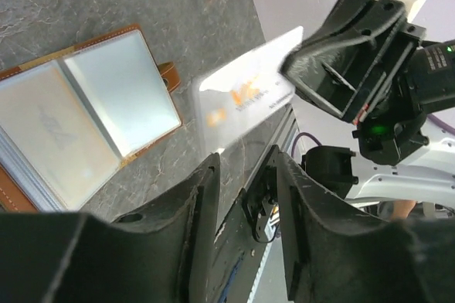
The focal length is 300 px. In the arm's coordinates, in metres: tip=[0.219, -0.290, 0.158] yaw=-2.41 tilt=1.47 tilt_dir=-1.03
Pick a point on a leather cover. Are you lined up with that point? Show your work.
Leather cover: at (14, 201)
Where the gripper would land if lowered vertically: (68, 193)
Offset right in the picture ≈ -0.028 m
Offset up in the picture ≈ -0.010 m
Picture right, in the arm's axes = (cos(yaw), sin(yaw)) = (cos(-2.41), sin(-2.41)) = (-0.744, -0.668)
Picture up, in the arm's axes = (-sin(yaw), cos(yaw)) = (0.668, -0.744)
Move = offset right × picture right + offset up × picture up = -0.028 × (-0.744, -0.668) + (-0.010) × (0.668, -0.744) = (0.014, 0.026) m
New position = tip + move = (0.219, -0.290) + (0.014, 0.026) = (0.233, -0.264) m
Distance to move = √(0.014² + 0.026²) = 0.030 m
Lined up (within 0.02 m)? 0.030 ≥ 0.02, so no
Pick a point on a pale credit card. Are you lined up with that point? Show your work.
Pale credit card: at (237, 97)
Where the gripper would land if lowered vertically: (68, 193)
Offset right in the picture ≈ -0.001 m
Offset up in the picture ≈ 0.039 m
Picture right, in the arm's axes = (cos(yaw), sin(yaw)) = (cos(-2.41), sin(-2.41)) = (-0.744, -0.668)
Picture up, in the arm's axes = (-sin(yaw), cos(yaw)) = (0.668, -0.744)
Move = offset right × picture right + offset up × picture up = -0.001 × (-0.744, -0.668) + 0.039 × (0.668, -0.744) = (0.027, -0.028) m
New position = tip + move = (0.219, -0.290) + (0.027, -0.028) = (0.246, -0.318) m
Distance to move = √(0.027² + (-0.028)²) = 0.039 m
Lined up (within 0.02 m)? 0.039 ≥ 0.02, so no
